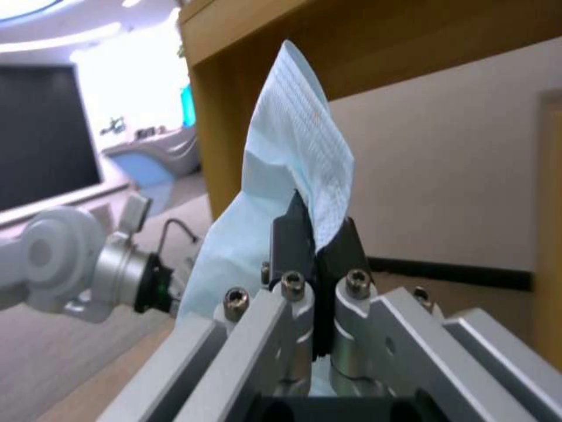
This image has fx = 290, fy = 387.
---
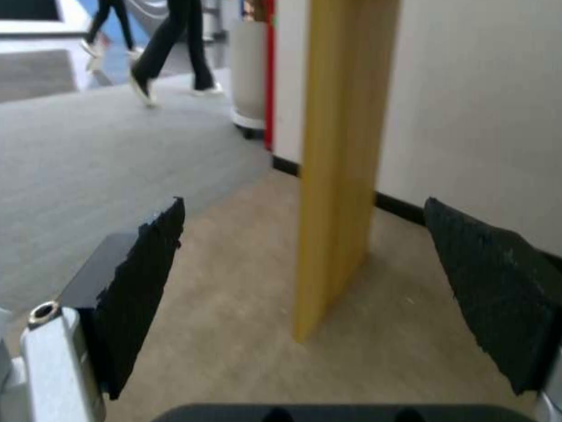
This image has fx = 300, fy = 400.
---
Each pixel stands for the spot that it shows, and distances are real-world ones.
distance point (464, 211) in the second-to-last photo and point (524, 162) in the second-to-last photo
~19 cm
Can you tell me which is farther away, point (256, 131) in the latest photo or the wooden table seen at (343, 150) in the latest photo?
Point (256, 131) in the latest photo
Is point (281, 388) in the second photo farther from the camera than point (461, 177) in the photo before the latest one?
No
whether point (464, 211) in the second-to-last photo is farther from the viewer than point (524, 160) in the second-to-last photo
Yes
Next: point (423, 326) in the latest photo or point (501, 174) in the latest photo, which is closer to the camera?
Point (423, 326) in the latest photo
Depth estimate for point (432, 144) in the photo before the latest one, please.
~98 cm
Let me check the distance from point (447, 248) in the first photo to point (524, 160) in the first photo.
~31 cm
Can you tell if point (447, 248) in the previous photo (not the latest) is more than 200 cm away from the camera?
No
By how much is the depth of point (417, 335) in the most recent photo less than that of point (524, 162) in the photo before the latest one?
11 cm
